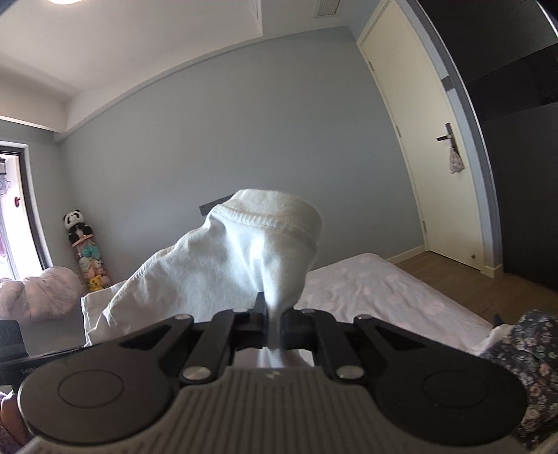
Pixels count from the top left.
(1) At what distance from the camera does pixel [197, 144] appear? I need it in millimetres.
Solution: ~2127 mm
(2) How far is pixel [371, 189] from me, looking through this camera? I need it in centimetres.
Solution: ~218.5 cm
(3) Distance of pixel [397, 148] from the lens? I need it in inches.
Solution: ~84.2 in
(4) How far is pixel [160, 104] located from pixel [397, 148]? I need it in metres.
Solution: ~2.246 m
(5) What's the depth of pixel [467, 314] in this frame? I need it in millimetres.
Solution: ~588 mm
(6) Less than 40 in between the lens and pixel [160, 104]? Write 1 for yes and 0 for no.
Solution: 0
